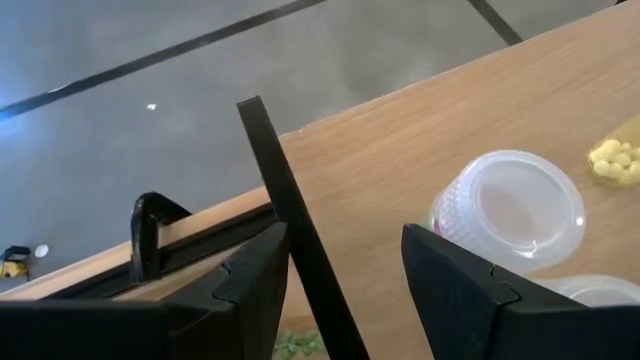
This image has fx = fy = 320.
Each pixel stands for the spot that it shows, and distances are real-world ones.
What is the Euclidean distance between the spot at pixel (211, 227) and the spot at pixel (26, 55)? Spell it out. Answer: seven feet
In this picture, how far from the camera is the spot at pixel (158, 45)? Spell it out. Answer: five feet
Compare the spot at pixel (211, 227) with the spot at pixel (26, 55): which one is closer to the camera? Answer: the spot at pixel (211, 227)
